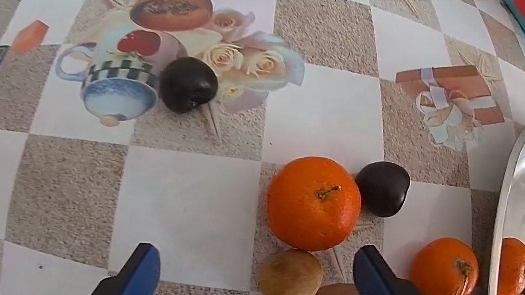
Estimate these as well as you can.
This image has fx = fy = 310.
Question: i want the small brown fruit located at (290, 277) where the dark plum located at (189, 85) is. how far left/right, up/down and forward/back in camera terms? Give it in mm.
Answer: 44 millimeters to the left / 80 millimeters up / 20 millimeters forward

Question: Hey, quick question: would the dark plum located at (189, 85) be too wide for the gripper if the fingers open to 10 millimeters? Return a boolean.
Answer: True

